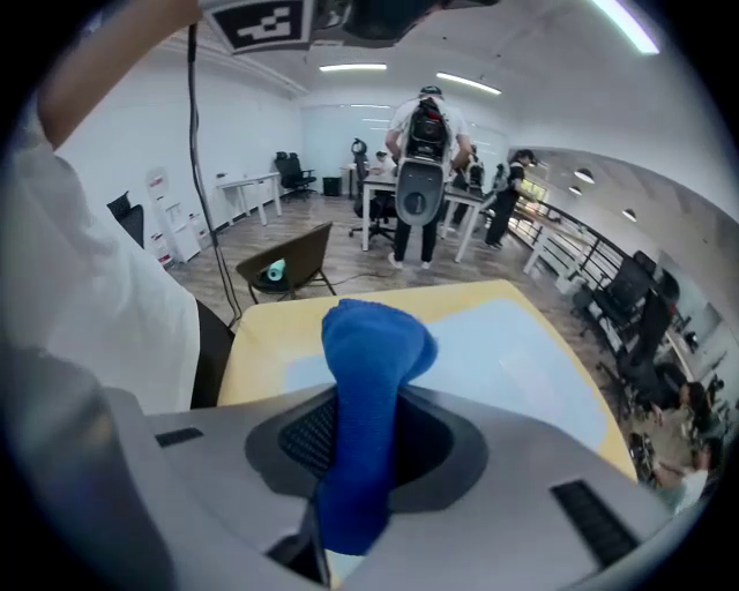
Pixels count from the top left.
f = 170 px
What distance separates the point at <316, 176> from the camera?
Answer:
411 centimeters, roughly.
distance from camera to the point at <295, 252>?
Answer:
It's roughly 69 centimeters from the lens.
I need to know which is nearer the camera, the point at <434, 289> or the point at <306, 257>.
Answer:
The point at <434, 289> is closest.
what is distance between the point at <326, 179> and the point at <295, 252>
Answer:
Roughly 426 centimeters in a straight line.
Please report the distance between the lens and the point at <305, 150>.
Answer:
The depth is 369 centimeters.
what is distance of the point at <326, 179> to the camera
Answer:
Close to 382 centimeters.
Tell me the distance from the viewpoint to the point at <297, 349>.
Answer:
That's 24 centimeters.
